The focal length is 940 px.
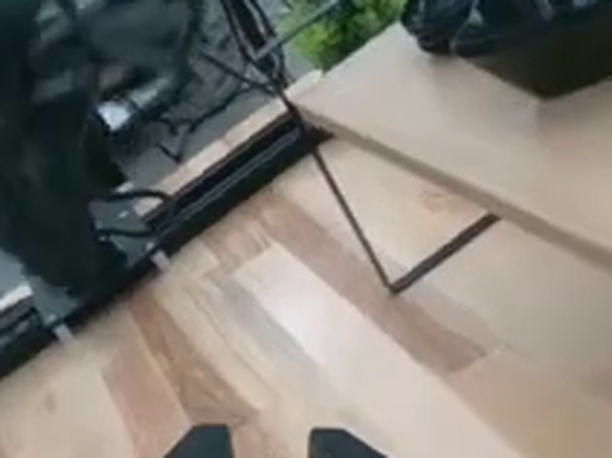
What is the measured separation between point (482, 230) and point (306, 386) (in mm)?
155

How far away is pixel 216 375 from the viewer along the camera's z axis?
2.072 feet

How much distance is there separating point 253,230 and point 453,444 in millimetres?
350

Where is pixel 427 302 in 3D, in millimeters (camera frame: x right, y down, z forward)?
(72, 46, 586)

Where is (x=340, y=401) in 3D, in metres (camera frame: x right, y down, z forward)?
(0.019, 0.101, 0.545)

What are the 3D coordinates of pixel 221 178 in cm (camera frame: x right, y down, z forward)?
(-8.1, -4.6, 86.6)

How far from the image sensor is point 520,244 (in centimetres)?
58.8

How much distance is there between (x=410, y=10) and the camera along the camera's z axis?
50.5 centimetres

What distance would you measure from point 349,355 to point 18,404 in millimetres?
314

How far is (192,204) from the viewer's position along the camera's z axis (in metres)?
0.853

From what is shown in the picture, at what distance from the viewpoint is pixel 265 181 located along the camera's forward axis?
847 millimetres

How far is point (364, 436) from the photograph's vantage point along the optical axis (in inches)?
20.16

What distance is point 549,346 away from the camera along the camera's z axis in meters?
0.504

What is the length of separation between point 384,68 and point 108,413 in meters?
0.320

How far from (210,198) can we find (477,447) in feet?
1.408

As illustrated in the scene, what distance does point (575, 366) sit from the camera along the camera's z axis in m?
0.483

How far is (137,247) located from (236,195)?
100mm

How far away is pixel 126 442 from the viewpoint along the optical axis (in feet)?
2.025
